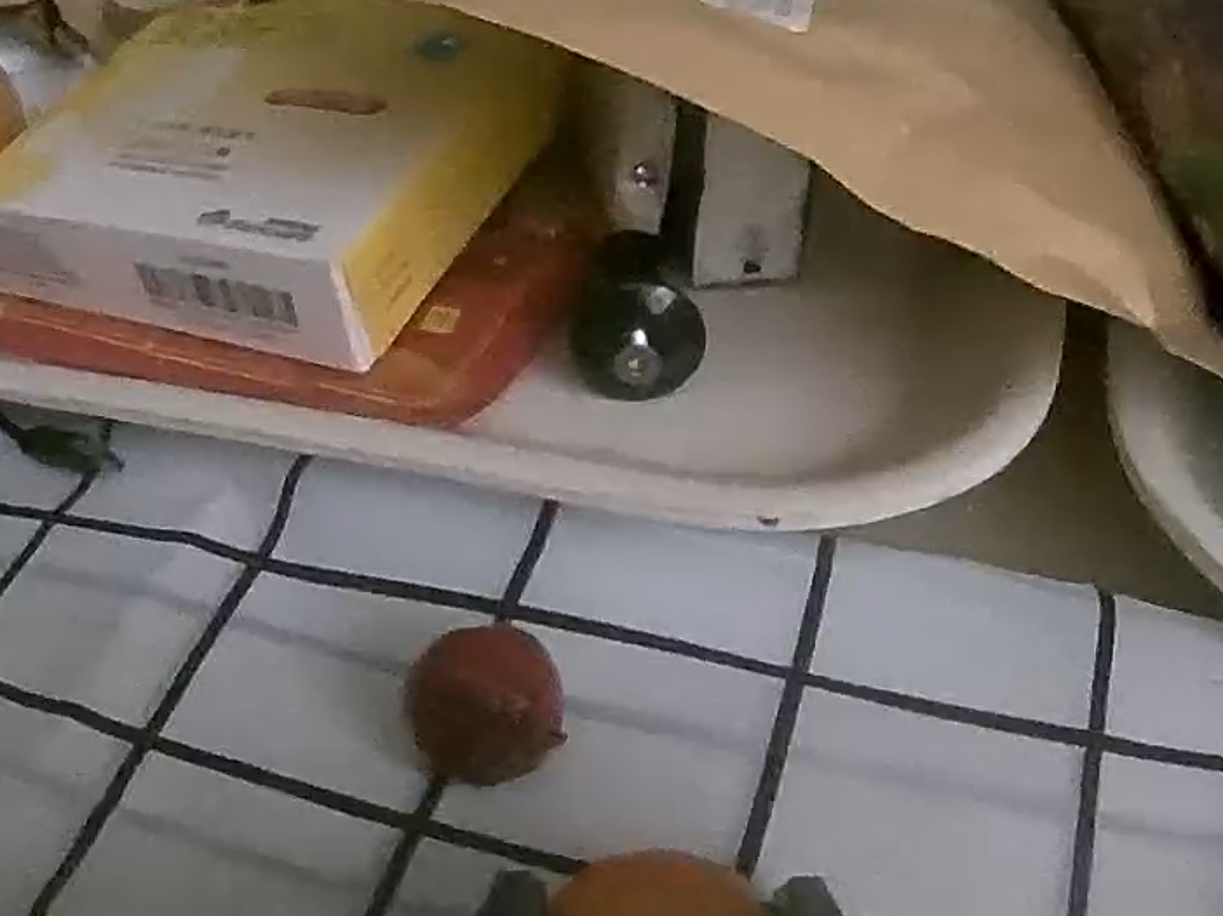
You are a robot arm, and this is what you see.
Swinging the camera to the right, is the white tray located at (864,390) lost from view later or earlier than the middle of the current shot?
later
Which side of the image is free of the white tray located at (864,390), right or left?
left
